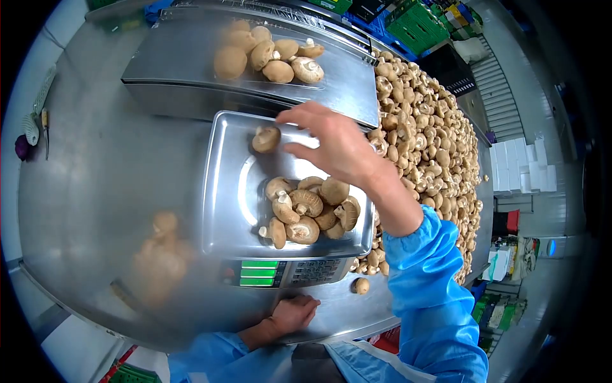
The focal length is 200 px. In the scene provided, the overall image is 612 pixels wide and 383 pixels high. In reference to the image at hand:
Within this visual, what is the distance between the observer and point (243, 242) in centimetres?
31.1

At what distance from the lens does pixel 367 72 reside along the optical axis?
0.36 metres

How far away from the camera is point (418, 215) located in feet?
0.74

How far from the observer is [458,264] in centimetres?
20.5

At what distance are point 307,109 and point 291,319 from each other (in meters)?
0.41

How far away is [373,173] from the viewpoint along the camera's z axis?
21.2 centimetres

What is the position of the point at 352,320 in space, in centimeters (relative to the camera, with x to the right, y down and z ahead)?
(17.2, 42.9, 51.3)

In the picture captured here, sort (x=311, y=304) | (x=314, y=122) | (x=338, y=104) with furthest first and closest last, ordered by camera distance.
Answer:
(x=311, y=304), (x=338, y=104), (x=314, y=122)

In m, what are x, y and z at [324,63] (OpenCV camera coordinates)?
(0.048, -0.237, 0.322)

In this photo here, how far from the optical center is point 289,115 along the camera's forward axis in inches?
9.57

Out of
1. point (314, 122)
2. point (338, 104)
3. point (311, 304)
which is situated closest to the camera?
point (314, 122)

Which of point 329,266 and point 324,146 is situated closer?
point 324,146

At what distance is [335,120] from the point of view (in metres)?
0.21

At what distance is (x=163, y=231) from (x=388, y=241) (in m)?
0.40

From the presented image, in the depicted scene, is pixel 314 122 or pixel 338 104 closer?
pixel 314 122

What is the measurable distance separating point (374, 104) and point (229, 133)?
28.5 cm

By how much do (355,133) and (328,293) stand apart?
17.12 inches

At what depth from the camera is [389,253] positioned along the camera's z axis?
24.1 cm

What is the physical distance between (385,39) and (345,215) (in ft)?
7.71

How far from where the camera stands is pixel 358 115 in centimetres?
33.9

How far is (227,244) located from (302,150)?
199 mm

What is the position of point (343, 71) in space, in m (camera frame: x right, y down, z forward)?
(0.088, -0.229, 0.335)
